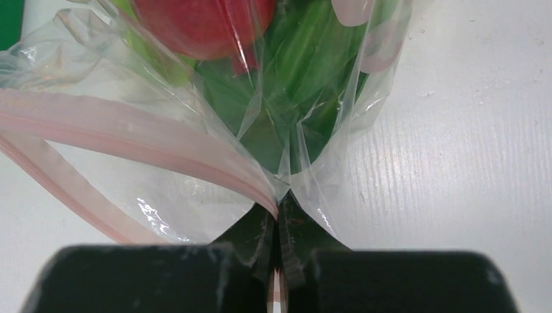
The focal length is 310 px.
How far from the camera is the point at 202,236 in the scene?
0.24m

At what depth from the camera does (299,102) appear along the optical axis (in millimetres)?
207

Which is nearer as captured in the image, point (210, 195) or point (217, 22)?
point (217, 22)

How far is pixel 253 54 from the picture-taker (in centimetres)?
20.2

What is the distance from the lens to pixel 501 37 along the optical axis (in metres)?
0.20

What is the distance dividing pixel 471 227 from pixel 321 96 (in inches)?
5.18

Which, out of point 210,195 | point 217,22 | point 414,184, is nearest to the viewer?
point 217,22

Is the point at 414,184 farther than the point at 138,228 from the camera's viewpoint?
No

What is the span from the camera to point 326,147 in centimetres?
21.6

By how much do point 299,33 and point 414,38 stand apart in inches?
3.16

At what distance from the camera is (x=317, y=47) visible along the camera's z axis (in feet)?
0.67

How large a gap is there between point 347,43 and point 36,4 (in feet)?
0.84

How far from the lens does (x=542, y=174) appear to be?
0.652 ft

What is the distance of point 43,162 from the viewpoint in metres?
0.25

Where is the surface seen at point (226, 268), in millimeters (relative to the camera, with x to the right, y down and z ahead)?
(-5, 12, 34)

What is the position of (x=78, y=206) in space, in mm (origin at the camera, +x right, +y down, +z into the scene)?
(-156, 39, 248)

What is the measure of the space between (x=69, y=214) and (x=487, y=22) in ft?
1.10

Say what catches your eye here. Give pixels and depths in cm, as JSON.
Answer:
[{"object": "red fruit", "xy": [196, 9], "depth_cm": 18.8}, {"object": "zip-top bag", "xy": [153, 194], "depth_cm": 24.2}]
